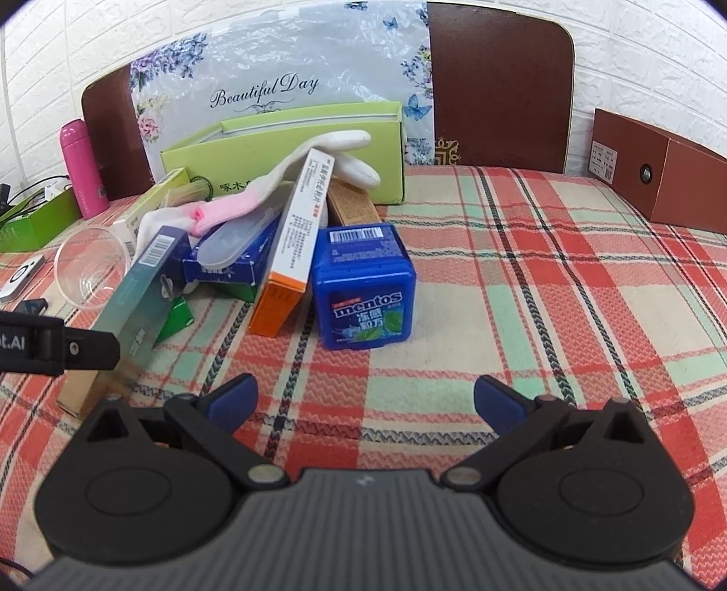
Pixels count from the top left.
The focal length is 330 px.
How far back from the lens is the plaid desk at <545, 272>?

248 mm.

Work out how far the point at <159, 187> is from the camera's viewpoint.

Roughly 288 mm from the viewpoint.

depth of the point at <187, 227>

Somewhere near 257 mm.

Which would the camera see as farther away: the point at <237, 315> or the point at <459, 394>?

It's the point at <237, 315>.

How far is the point at <167, 534> from me, looking through this camera?

About 35 mm.

Looking at this photo, is the point at <514, 268> or the point at <505, 77> farther from where the picture was taken?

It would be the point at <505, 77>.

Work out how far the point at <237, 315> is from the plaid desk at <545, 272>.

241 mm

